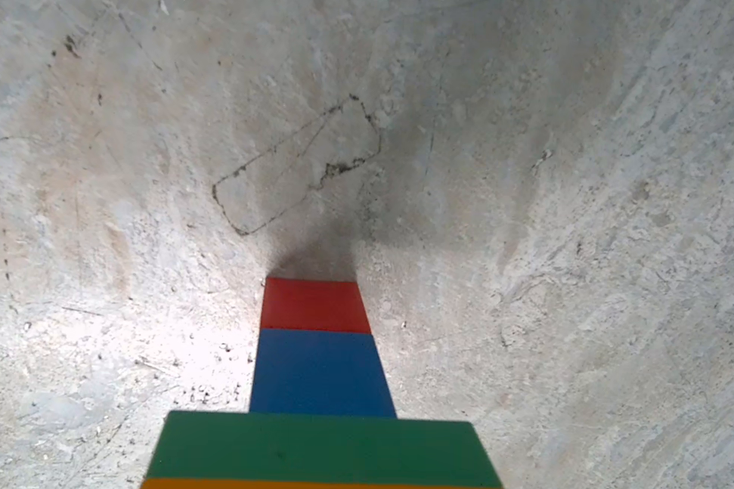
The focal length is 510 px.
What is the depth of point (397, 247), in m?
0.174
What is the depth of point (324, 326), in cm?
14.6
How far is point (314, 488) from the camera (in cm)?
8.5
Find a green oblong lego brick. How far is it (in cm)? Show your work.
Pixel: (211, 446)
Opposite edges: (157, 443), (485, 454)
Size in the image = √((485 - 157)² + (454 - 443)²) = 328 px
True size ≈ 6.1 cm
Depth = focal length × true size / size in the image = 510 × 6.1 / 328 = 9.5 cm
